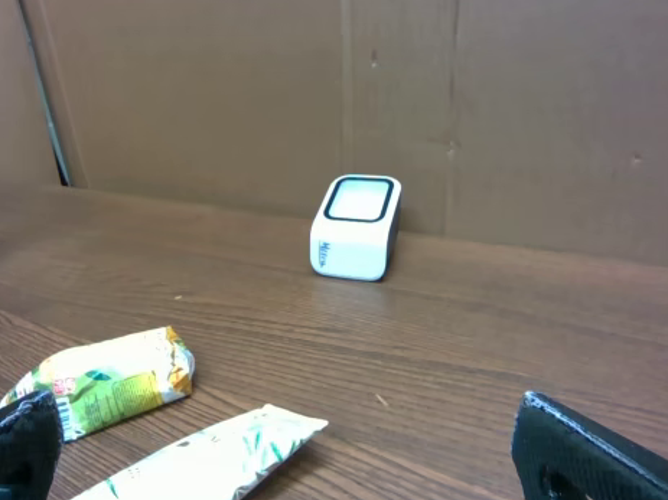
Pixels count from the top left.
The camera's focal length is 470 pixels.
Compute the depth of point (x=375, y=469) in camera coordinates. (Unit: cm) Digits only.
31.2
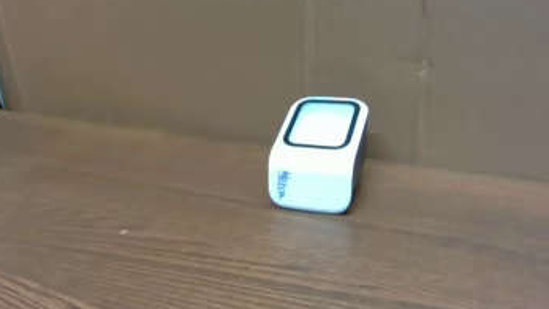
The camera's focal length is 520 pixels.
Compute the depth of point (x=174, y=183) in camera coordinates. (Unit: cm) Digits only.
62.6
